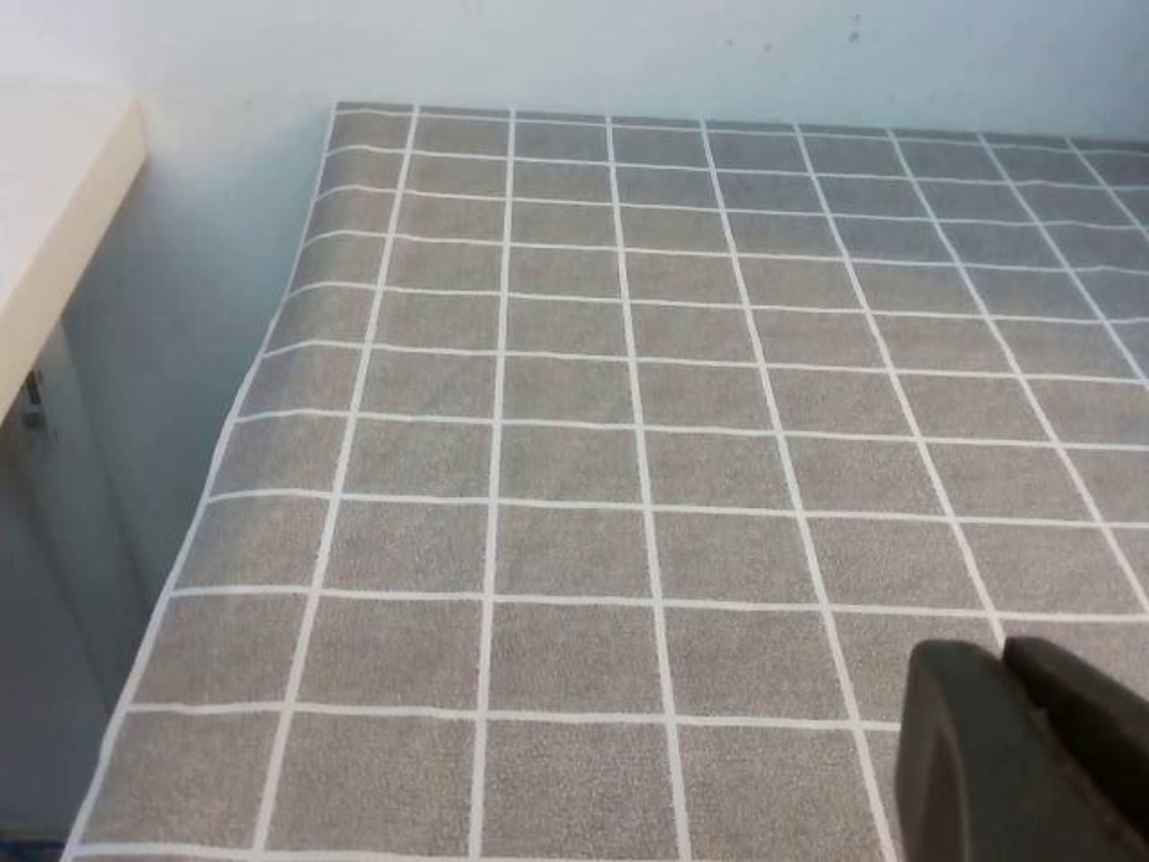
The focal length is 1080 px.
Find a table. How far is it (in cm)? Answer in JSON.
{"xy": [629, 413], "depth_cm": 39.5}
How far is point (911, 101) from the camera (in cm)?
58.5
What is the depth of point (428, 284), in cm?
45.2
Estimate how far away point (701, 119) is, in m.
0.588
